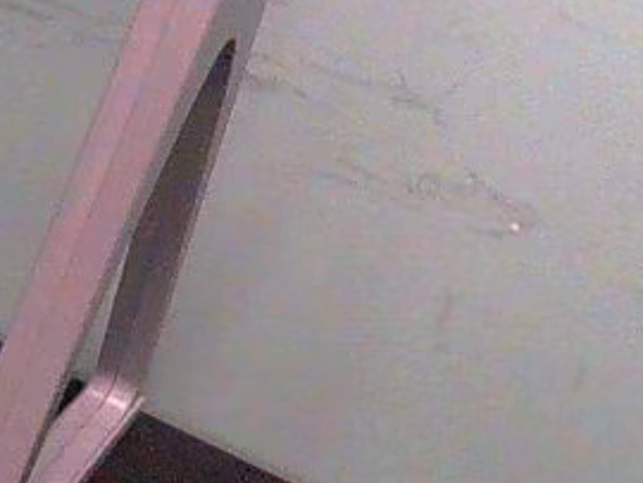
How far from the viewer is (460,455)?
0.427 m

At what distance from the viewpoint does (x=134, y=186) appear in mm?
260

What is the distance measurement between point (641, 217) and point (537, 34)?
84 millimetres

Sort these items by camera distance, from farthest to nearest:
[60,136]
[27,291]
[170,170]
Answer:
[60,136] > [170,170] > [27,291]

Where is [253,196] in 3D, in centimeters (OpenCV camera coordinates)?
(-3.0, -1.9, 40.8)

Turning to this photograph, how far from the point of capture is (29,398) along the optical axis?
10.45 inches

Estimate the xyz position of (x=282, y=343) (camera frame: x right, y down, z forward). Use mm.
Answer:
(-18, 47, 424)

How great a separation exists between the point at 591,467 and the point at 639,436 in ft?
0.078

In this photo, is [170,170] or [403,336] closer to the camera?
[170,170]

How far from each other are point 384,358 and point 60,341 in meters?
0.188

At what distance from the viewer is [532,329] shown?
0.408 meters

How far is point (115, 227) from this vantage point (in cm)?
26.1

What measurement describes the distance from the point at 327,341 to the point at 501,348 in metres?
0.074

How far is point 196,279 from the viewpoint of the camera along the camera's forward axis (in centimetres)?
42.2

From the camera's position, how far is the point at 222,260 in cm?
41.8

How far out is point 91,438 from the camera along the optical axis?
378 mm

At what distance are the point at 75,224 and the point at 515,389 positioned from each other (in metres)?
0.227

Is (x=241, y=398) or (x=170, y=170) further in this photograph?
(x=241, y=398)

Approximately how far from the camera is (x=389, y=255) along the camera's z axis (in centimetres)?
40.8

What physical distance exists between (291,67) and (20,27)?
122 millimetres

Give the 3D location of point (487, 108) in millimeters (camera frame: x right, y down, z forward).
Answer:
(64, -52, 387)

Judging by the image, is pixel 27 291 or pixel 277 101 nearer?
pixel 27 291

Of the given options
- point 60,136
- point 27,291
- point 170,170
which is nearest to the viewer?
point 27,291
